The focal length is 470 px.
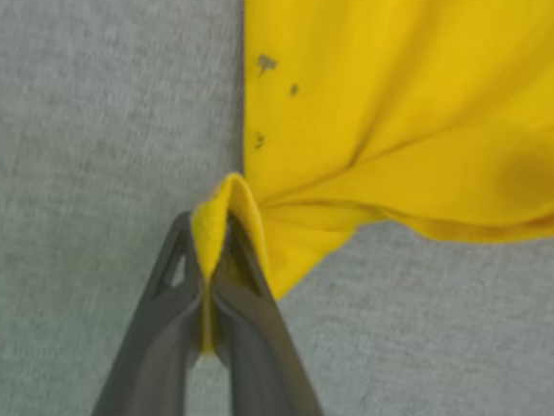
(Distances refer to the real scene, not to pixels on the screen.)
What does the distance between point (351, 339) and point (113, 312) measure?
2.61 inches

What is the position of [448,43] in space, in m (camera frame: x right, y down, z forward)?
(0.046, -0.045, 0.136)

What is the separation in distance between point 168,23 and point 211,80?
0.055 feet

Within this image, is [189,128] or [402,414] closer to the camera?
[189,128]

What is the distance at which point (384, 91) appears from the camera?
0.429 feet

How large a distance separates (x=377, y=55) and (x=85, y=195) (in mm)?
84

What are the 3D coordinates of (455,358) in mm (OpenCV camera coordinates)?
(52, 44, 150)

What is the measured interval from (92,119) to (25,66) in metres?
0.020

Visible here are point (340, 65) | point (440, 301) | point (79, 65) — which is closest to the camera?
point (79, 65)

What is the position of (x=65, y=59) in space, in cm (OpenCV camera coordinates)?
(-4.9, -3.5, 10.1)

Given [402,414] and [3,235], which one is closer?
[3,235]

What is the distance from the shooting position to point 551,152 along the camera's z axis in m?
0.149

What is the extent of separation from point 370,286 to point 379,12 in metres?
0.073

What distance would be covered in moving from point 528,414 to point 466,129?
94 mm

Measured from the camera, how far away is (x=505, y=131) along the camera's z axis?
14.6 centimetres

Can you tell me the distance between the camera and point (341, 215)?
13.0 cm

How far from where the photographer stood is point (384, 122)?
0.434ft

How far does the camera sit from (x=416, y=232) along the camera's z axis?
0.139m

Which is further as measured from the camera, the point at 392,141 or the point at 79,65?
the point at 392,141

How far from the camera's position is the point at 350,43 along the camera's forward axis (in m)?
0.124

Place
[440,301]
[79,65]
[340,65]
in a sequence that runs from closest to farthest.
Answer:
[79,65] < [340,65] < [440,301]

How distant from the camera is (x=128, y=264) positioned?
115 millimetres

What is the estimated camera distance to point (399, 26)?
129mm
